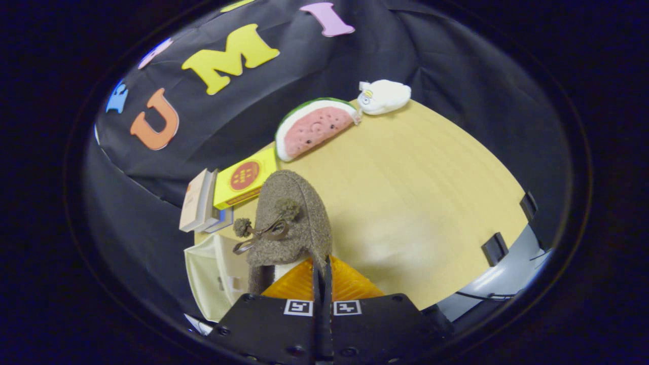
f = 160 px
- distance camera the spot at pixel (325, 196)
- 42.8 centimetres.
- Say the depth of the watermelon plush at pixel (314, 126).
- 46.6 centimetres.
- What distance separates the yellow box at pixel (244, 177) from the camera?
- 49.9 centimetres.
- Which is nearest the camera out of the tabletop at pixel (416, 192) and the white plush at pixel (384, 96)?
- The tabletop.
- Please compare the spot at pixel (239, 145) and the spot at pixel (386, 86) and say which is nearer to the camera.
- The spot at pixel (386, 86).
